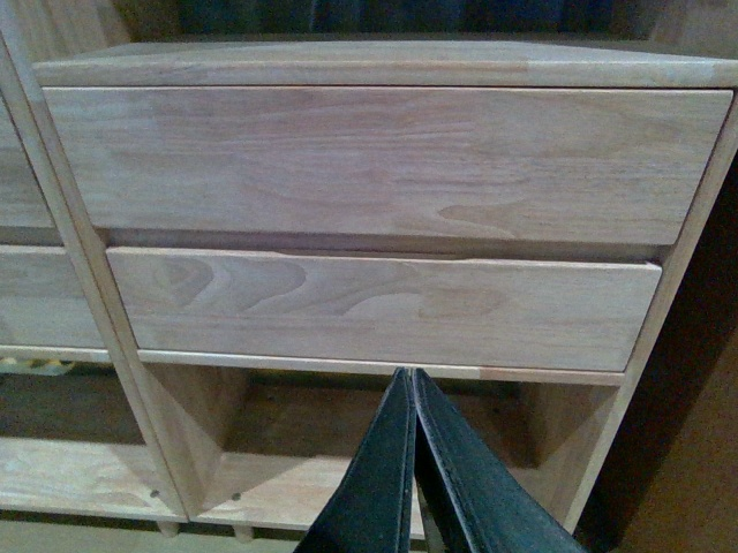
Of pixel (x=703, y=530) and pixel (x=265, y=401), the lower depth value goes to pixel (x=703, y=530).
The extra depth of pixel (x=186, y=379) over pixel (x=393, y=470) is 61 centimetres.
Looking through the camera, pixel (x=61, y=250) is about 48 centimetres away.
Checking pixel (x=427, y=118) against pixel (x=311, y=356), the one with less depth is pixel (x=427, y=118).
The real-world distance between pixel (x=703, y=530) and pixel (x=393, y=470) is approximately 68 centimetres.
